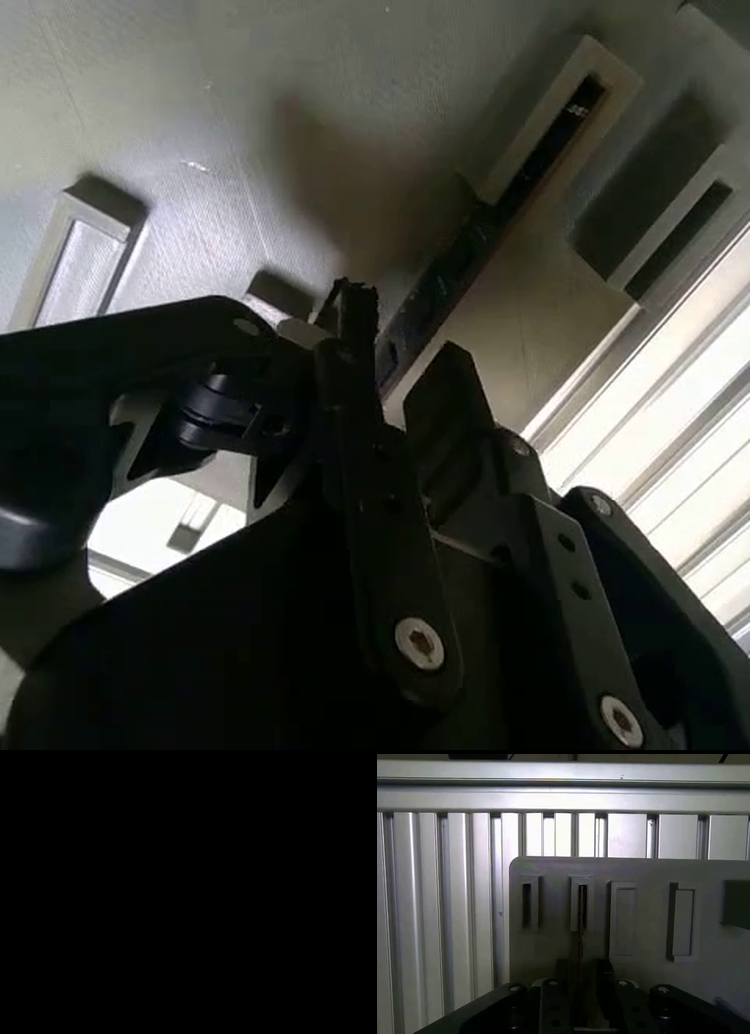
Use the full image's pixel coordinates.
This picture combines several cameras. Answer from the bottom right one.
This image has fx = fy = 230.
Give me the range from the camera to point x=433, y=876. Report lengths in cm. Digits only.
17.3
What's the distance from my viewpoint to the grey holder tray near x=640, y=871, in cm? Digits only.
16.7
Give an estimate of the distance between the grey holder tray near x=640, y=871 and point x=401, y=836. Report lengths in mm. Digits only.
179
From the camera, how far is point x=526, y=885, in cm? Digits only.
15.3
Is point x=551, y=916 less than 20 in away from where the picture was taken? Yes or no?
Yes.
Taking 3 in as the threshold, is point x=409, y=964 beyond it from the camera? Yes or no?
Yes.
